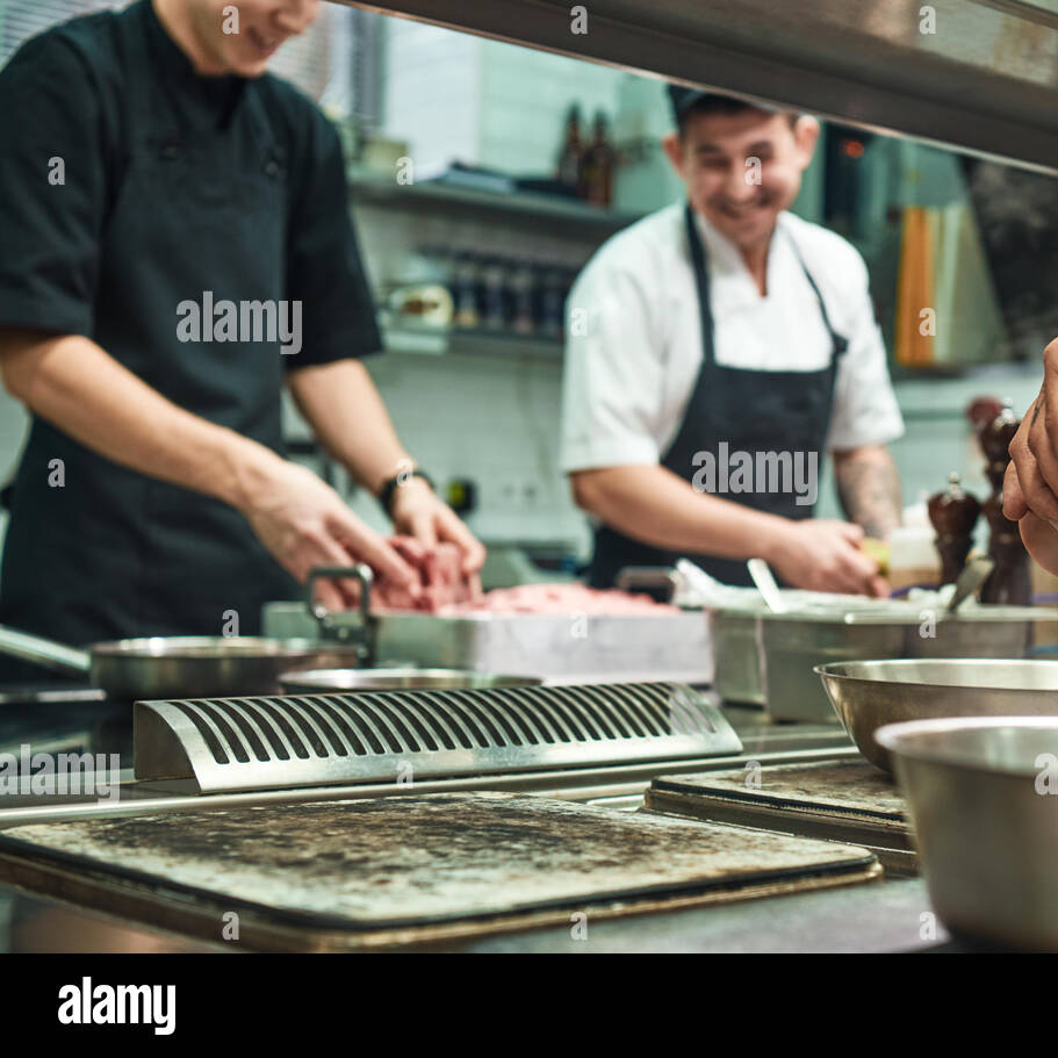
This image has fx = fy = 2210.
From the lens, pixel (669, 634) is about 1.99m away.
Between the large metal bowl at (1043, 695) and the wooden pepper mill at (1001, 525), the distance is 0.63m.
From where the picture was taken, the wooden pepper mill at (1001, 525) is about 1.87m away.
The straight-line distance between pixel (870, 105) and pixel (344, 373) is 1.18m.
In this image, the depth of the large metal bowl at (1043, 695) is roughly 1.25m.
